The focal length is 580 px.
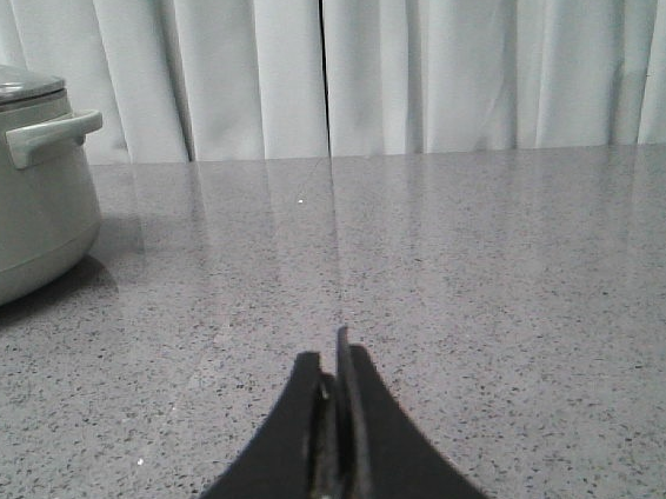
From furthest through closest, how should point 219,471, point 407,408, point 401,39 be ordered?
1. point 401,39
2. point 407,408
3. point 219,471

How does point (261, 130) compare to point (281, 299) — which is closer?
point (281, 299)

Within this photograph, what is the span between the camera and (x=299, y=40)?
731 mm

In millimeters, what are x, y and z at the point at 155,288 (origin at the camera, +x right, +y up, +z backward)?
(-128, -28, -419)

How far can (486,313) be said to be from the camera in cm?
35.7

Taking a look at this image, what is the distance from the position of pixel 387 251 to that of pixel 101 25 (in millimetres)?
526

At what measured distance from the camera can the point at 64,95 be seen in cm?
42.5

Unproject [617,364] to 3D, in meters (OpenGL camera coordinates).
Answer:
(0.144, -0.058, -0.301)

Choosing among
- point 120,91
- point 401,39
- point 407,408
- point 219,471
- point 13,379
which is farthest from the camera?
point 120,91

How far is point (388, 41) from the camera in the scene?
728mm

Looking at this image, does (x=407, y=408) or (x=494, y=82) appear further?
(x=494, y=82)

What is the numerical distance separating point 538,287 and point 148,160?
23.71 inches

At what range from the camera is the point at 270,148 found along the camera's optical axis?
2.612 ft

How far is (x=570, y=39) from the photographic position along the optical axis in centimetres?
69.5

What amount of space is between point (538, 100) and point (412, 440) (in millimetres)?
727

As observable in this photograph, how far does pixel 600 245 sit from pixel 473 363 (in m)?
0.196

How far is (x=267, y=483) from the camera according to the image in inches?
2.80

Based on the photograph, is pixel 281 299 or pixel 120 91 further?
pixel 120 91

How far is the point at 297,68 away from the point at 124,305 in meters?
0.453

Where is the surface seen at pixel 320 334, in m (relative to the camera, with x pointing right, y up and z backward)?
(-0.007, -0.051, -0.345)

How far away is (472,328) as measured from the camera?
34.0cm

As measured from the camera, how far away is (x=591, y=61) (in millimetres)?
704
